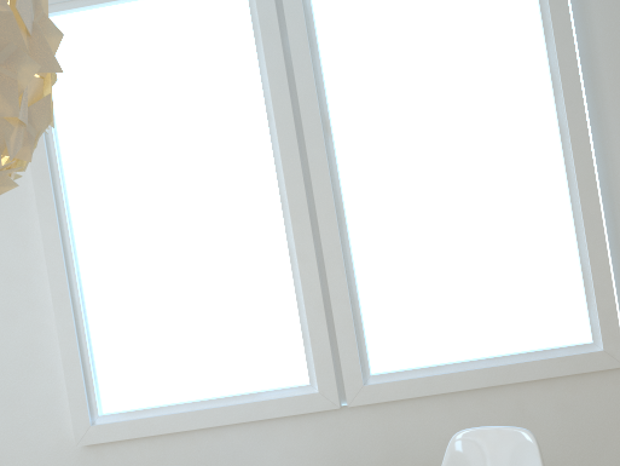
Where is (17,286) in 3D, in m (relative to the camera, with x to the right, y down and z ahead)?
(-1.02, 0.19, 3.78)

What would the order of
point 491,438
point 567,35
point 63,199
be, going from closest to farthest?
point 491,438 < point 567,35 < point 63,199

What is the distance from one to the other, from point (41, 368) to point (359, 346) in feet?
3.68

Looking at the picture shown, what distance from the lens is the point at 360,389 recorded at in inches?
140

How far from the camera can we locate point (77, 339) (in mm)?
3711

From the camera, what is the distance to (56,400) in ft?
12.3

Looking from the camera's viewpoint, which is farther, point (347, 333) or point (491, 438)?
point (347, 333)

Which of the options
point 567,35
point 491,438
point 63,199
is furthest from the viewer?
point 63,199

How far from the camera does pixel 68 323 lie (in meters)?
3.70

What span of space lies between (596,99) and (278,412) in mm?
1484

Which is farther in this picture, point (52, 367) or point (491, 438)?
point (52, 367)

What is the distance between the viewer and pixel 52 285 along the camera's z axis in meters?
3.71

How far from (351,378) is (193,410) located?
55 cm

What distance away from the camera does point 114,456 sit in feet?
12.2

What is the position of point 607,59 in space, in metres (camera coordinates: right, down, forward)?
(0.98, -0.57, 3.50)

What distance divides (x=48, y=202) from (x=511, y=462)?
6.06 ft

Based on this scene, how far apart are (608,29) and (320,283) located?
1.27 m

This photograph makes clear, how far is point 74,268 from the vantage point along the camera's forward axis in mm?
3718

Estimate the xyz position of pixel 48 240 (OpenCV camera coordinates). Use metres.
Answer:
(-0.90, 0.03, 3.71)

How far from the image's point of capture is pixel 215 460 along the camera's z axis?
368 centimetres

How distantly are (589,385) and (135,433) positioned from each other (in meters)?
1.54

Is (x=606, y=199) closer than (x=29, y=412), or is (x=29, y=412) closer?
(x=606, y=199)

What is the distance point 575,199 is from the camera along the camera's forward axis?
3488 mm
